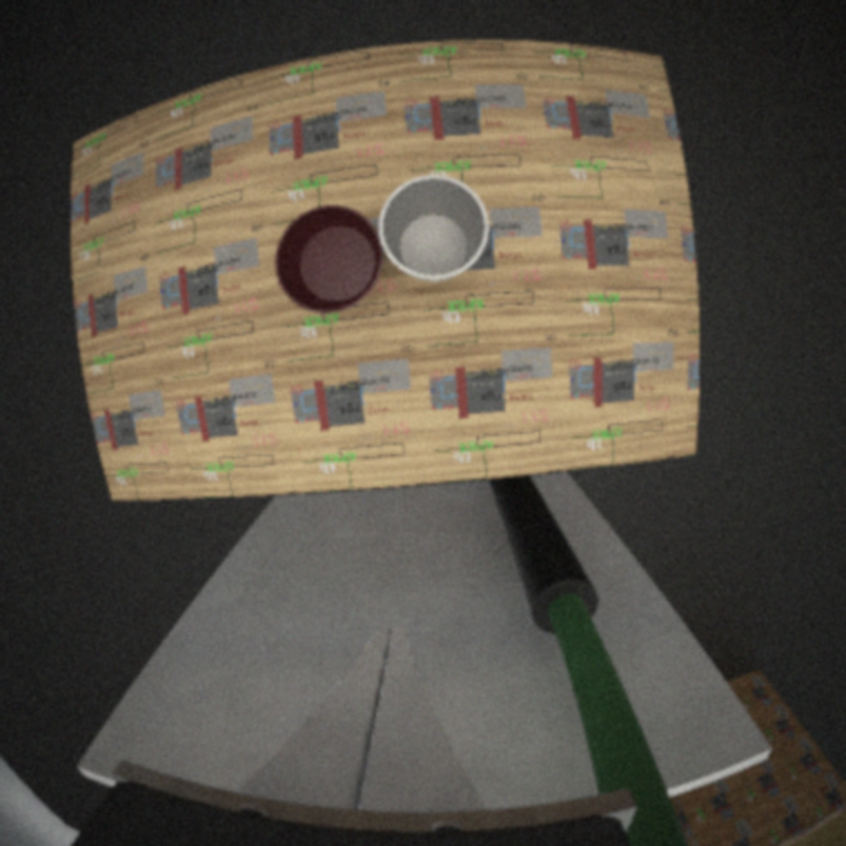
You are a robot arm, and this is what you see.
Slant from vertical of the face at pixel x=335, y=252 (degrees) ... 90 degrees
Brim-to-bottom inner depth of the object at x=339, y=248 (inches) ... 1.7 inches
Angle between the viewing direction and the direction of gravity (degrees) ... 14 degrees
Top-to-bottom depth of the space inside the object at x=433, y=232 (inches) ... 4.4 inches
